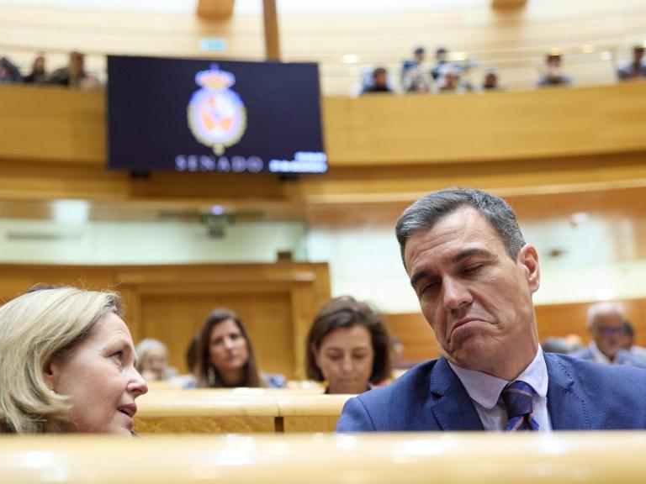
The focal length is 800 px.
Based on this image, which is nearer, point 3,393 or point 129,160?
point 3,393

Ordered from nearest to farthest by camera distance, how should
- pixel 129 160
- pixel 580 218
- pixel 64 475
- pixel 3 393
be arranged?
pixel 64 475 < pixel 3 393 < pixel 129 160 < pixel 580 218

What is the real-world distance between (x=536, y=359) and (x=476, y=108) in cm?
818

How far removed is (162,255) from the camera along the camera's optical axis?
943 cm

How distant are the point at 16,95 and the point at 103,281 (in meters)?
2.28

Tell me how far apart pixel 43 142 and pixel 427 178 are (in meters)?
4.39

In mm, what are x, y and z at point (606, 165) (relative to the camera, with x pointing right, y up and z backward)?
(3338, 896, -9509)

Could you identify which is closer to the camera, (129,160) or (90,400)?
(90,400)

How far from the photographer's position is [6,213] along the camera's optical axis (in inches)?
337

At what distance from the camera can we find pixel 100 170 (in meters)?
8.71

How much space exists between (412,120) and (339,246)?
1.93 meters

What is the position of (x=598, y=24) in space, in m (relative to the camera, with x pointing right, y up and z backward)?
(4.20, 3.32, -12.32)

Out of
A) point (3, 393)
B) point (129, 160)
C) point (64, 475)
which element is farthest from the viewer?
point (129, 160)

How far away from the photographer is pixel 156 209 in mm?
9019

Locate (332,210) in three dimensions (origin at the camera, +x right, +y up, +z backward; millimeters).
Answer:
(112, 369, -9337)

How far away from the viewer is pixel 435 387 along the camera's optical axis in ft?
5.53

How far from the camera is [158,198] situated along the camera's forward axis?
8.78m

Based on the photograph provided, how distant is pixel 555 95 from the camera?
9544 mm

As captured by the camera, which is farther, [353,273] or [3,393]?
[353,273]

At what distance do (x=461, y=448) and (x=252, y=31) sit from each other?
12.2 m

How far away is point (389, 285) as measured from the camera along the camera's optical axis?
11422mm

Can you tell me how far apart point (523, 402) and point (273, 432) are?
0.64 metres

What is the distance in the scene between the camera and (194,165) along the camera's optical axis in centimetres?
846
